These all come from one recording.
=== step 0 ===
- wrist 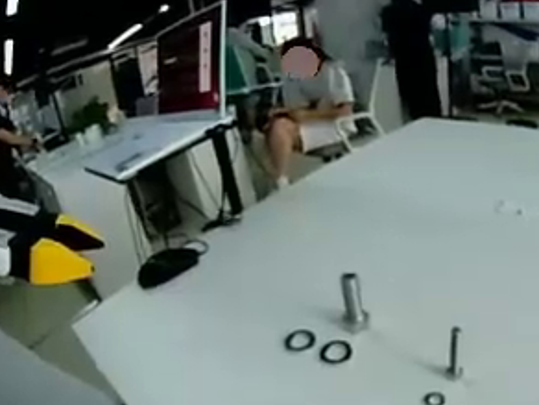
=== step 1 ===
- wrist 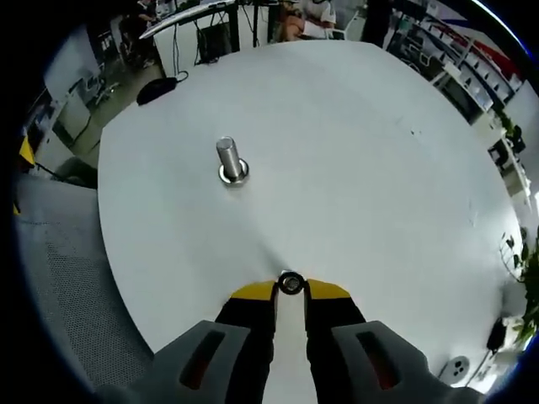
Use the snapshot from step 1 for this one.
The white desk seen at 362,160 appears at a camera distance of 23.8 centimetres.
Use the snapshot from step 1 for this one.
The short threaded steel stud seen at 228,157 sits 16.5 centimetres from the camera.
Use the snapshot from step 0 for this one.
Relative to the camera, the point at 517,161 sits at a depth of 72.5 centimetres.
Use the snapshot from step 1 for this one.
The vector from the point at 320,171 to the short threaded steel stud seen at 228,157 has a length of 11.8 centimetres.
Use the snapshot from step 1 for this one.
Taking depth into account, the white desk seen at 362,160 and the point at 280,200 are 13.8 centimetres apart.
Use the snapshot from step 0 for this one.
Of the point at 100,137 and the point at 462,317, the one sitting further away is the point at 100,137.
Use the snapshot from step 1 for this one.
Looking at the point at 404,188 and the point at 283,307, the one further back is the point at 404,188.
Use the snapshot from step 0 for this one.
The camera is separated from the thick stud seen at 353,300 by 38.2 centimetres.
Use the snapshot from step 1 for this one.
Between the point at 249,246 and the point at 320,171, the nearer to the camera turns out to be the point at 249,246.
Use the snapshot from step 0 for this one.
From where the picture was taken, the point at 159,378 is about 39.6 centimetres away.
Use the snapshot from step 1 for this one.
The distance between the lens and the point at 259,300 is 8.2 centimetres.
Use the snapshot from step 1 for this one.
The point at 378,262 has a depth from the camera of 18.7 centimetres.
